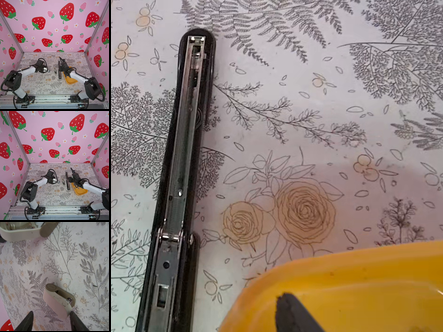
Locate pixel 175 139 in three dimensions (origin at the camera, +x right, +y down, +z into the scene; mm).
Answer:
(-67, -16, 200)

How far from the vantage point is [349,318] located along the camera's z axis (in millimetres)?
212

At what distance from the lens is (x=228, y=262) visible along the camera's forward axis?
212 mm

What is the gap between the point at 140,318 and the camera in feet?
0.601

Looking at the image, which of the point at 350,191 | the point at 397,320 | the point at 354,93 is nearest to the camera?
the point at 397,320

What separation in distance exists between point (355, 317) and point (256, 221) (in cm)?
7.3

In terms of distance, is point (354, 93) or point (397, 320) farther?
point (354, 93)

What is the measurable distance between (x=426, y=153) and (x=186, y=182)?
0.163 meters

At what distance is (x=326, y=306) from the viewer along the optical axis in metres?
0.212

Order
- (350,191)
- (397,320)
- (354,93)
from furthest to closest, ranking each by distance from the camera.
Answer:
(354,93)
(350,191)
(397,320)

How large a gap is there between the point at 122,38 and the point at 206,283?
199 millimetres

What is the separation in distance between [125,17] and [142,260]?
0.196 m

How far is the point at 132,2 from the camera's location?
255 millimetres

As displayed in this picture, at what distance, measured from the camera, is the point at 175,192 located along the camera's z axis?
0.192 meters

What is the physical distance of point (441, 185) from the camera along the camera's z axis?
0.811 feet

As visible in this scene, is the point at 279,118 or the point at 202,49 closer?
the point at 202,49

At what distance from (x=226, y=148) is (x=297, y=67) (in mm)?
83

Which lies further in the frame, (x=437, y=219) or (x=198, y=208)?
(x=437, y=219)

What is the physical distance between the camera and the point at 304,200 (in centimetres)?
23.1

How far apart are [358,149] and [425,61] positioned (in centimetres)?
8.6

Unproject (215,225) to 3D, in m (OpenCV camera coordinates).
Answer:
(-0.043, 0.038, 0.217)

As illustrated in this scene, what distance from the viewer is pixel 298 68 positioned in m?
0.257

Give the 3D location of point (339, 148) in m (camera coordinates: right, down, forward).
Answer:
(0.040, -0.012, 0.244)
